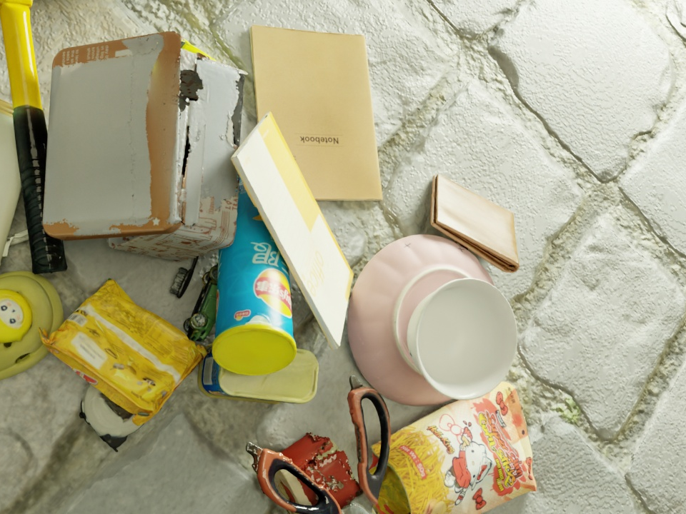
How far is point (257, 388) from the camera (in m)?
0.615
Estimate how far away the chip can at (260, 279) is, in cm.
61.9
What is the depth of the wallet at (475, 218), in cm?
76.2
